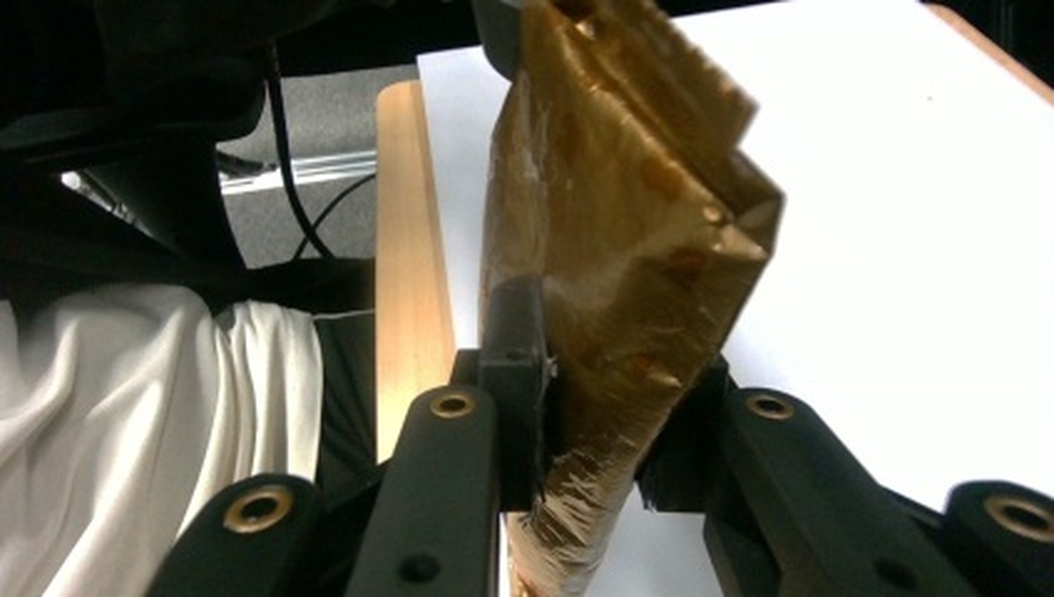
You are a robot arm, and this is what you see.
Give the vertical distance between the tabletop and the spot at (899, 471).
0.0 centimeters

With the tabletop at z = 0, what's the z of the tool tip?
19.7 centimeters

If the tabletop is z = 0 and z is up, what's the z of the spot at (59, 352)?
3.0 centimeters

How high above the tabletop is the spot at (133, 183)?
2.4 centimeters

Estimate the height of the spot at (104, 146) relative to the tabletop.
8.4 centimeters

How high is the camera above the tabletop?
29.3 centimeters

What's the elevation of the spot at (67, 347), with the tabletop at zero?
2.9 centimeters

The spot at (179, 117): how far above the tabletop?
7.5 centimeters

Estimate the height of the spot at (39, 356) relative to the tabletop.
2.4 centimeters

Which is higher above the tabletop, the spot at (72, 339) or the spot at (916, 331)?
The spot at (72, 339)

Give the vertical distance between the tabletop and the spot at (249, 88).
6.5 centimeters

